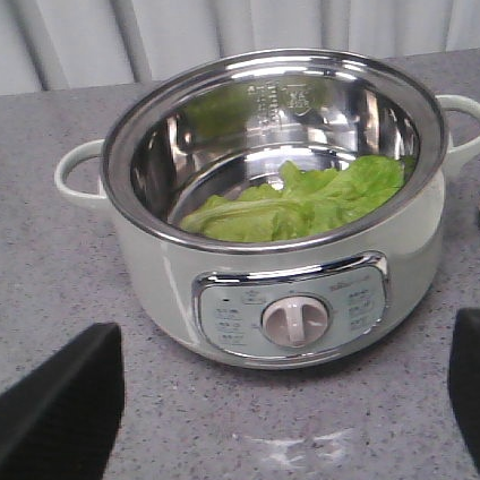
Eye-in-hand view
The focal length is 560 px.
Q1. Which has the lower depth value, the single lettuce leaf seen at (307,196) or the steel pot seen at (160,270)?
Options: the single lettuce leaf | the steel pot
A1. the steel pot

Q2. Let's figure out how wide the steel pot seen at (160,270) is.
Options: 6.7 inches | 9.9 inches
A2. 9.9 inches

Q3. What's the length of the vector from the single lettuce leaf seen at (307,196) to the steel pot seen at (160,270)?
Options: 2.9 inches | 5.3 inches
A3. 5.3 inches

